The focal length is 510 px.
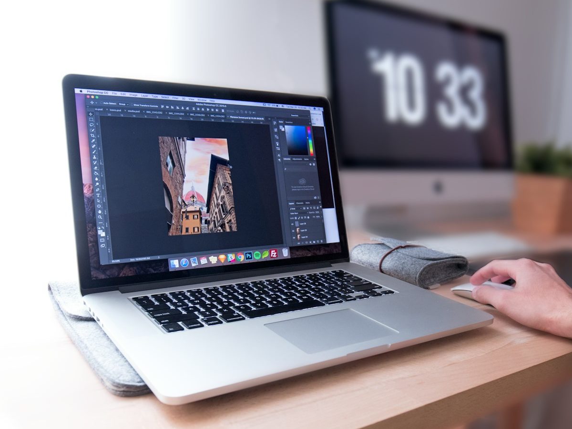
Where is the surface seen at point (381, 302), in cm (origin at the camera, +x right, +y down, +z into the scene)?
(11, 10, 58)

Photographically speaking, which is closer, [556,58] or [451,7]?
[451,7]

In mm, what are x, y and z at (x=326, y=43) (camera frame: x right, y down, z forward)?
(84, -356, 1050)

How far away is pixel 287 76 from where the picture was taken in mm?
1142

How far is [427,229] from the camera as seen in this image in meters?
1.26

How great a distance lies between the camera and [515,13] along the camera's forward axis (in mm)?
1632

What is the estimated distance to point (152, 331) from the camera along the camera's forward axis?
0.47 m

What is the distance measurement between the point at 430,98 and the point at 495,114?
27cm

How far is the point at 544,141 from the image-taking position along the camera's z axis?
6.02ft

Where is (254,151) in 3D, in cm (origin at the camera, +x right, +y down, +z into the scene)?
(-4, -8, 68)

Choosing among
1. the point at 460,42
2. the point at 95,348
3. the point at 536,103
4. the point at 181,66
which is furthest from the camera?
the point at 536,103

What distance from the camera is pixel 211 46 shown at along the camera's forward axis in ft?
3.35

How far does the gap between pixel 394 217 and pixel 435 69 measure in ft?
1.24

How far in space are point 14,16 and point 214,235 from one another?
528 mm

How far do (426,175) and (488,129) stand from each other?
12.0 inches

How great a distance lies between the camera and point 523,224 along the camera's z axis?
1.47 meters

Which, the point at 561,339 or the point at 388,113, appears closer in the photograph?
the point at 561,339

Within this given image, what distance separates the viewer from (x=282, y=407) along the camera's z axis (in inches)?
15.6

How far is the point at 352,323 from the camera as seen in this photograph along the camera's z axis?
0.51 m

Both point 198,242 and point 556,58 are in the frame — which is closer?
point 198,242

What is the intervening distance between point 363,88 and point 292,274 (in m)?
0.58

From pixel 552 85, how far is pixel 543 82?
0.07 meters

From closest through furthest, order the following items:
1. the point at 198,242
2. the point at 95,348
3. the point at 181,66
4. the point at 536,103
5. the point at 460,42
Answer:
the point at 95,348 → the point at 198,242 → the point at 181,66 → the point at 460,42 → the point at 536,103
